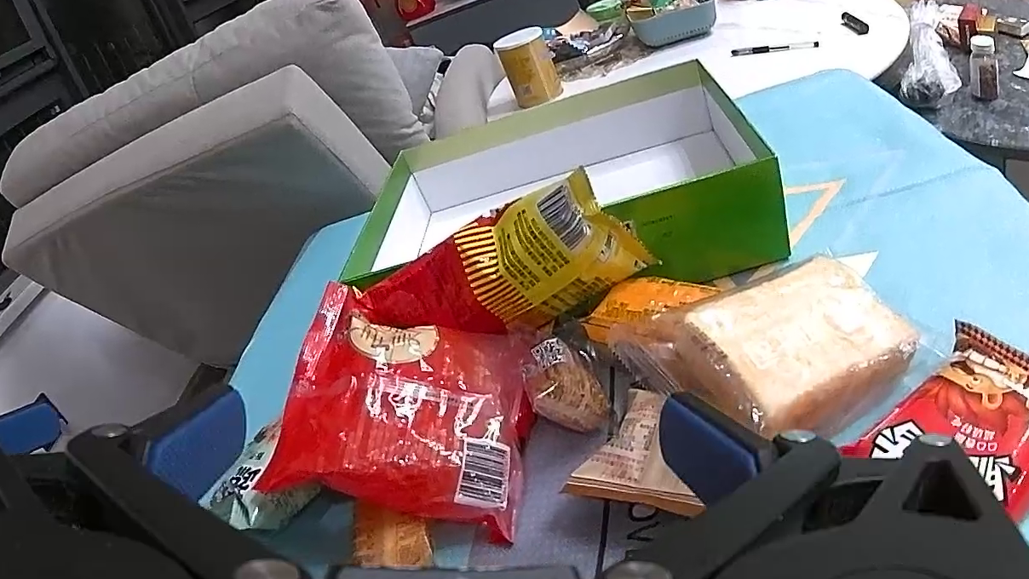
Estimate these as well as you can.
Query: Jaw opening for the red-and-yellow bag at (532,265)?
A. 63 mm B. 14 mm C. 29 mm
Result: A
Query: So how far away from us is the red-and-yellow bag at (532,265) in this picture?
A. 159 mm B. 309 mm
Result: B
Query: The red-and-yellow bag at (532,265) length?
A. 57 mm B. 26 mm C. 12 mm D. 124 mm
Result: D
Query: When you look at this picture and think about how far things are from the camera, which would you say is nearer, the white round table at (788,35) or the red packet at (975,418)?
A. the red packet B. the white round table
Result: A
